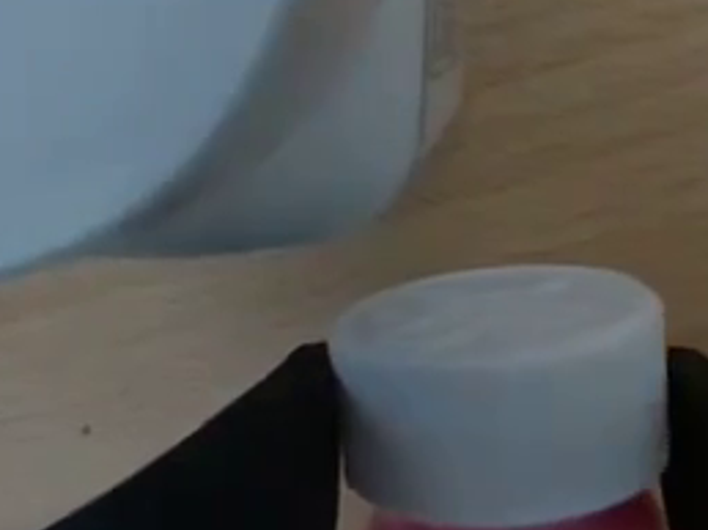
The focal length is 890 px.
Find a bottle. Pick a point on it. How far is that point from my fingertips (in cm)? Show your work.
Where the fingertips would meet: pixel (508, 399), depth ≈ 11.0 cm
Bottle: pixel (495, 361), depth ≈ 8.4 cm
Forward = object depth − fingertip depth = 8.4 − 11.0 = -2.6 cm
Right of the fingertips ≈ -0.4 cm
Down from the fingertips ≈ -0.8 cm
Distance = √(forward² + right² + down²) = √((-2.6)² + (-0.4)² + (-0.8)²) = 2.7 cm
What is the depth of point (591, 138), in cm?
11.3
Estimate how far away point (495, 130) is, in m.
0.114
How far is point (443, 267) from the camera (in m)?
0.120
